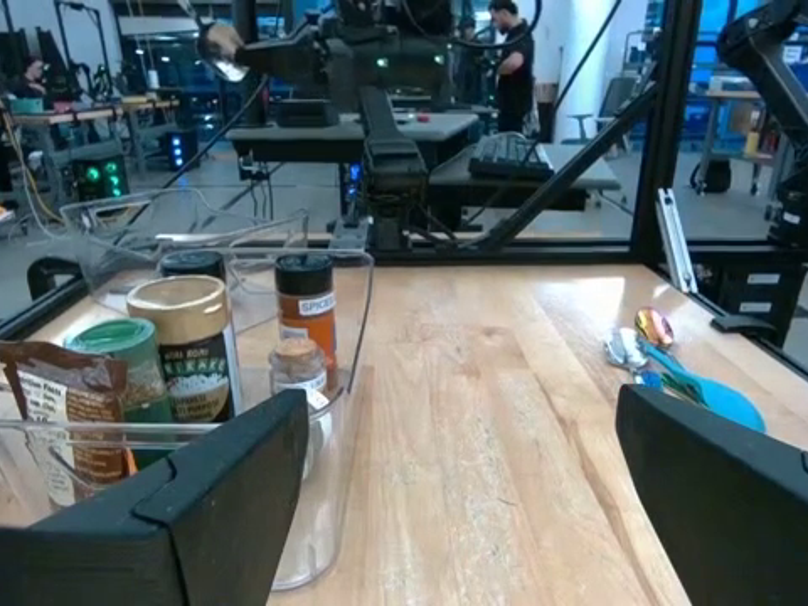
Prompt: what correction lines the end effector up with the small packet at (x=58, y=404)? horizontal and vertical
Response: Left 17.2 cm, down 7.2 cm

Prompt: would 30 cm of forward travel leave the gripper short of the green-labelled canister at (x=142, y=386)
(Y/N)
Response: N

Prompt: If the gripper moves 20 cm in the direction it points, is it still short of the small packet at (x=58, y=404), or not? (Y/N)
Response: N

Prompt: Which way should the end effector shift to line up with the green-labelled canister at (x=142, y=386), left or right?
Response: Left

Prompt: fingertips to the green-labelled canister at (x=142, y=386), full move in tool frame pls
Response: Left 15.2 cm, down 8.2 cm, forward 16.0 cm

